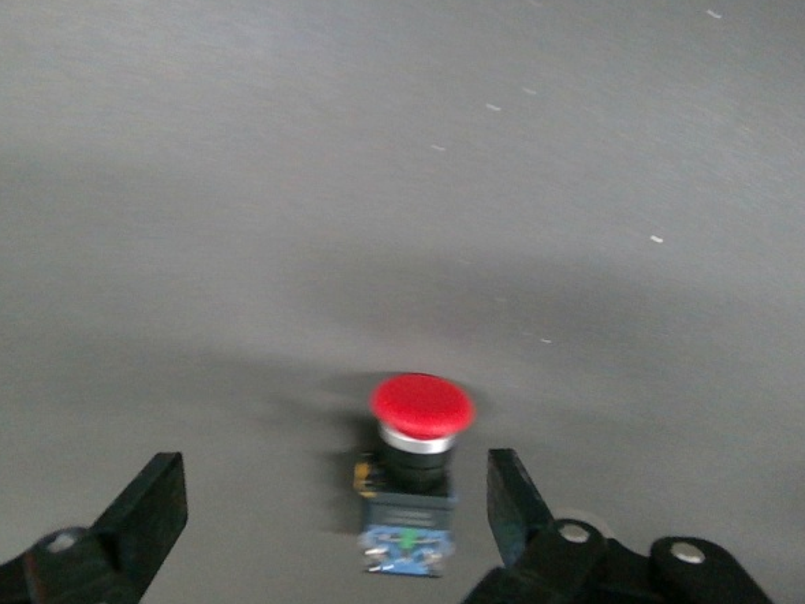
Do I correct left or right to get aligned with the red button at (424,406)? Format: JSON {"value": "right"}
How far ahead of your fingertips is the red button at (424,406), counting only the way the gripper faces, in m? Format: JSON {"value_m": 0.040}
